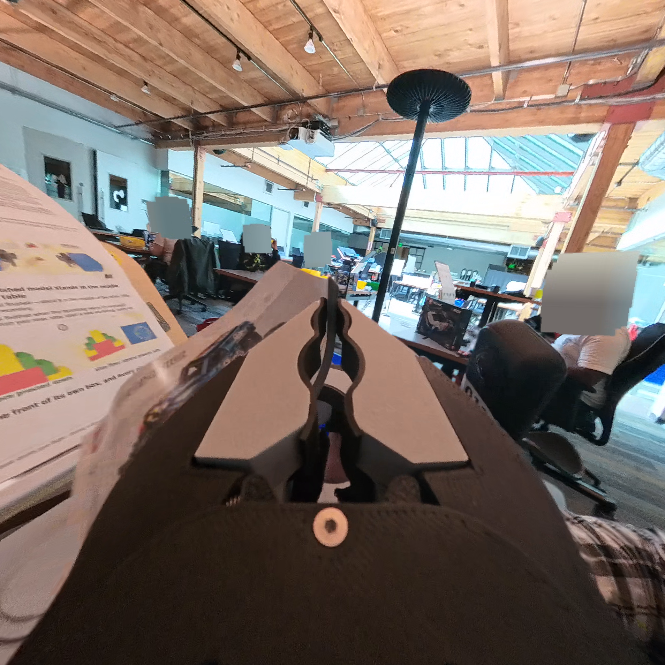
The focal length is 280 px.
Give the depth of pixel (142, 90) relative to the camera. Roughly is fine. ~495 cm
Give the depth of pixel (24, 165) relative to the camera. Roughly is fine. ~497 cm
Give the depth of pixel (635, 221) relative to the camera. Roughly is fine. ~487 cm
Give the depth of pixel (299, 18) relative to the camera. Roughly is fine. ~308 cm
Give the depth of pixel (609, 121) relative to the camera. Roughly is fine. ~292 cm
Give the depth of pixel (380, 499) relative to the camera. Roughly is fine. ~7 cm
